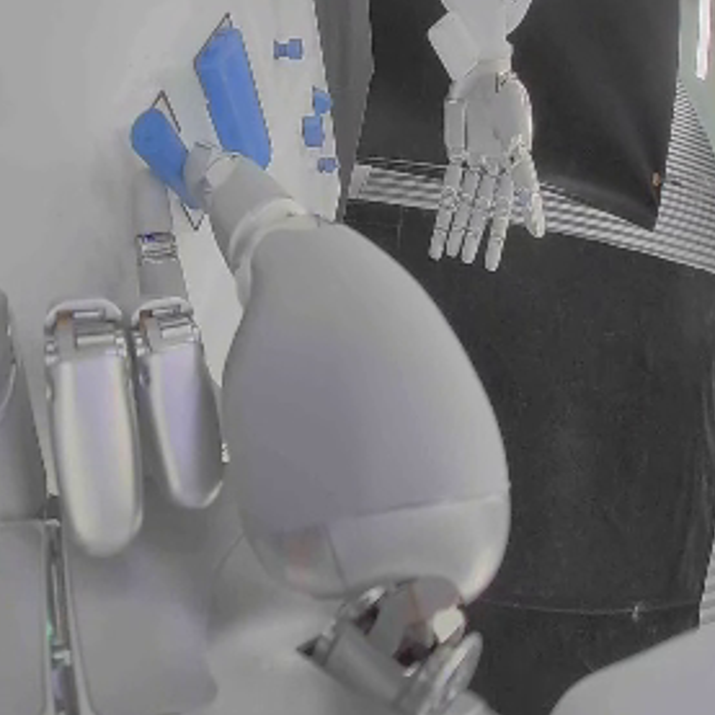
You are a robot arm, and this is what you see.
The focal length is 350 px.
<question>how far is the point at (14, 256) from the point at (512, 339) in real life
Use a full sentence.</question>
<answer>Measured in 3D, the distance from the point at (512, 339) to the point at (14, 256) is 1.025 m.</answer>
<question>Tell me the distance between the camera and the block at (233, 91). Use a full sentence.</question>
<answer>Judging by eye, the block at (233, 91) is 0.125 m from the camera.</answer>
<question>How far is the point at (14, 256) from where the picture was taken? Use a full sentence.</question>
<answer>The distance from the camera to the point at (14, 256) is 0.066 m.</answer>
<question>Is the point at (432, 65) nearer to the point the photo was taken from than the point at (45, 145)?</question>
<answer>Nope.</answer>
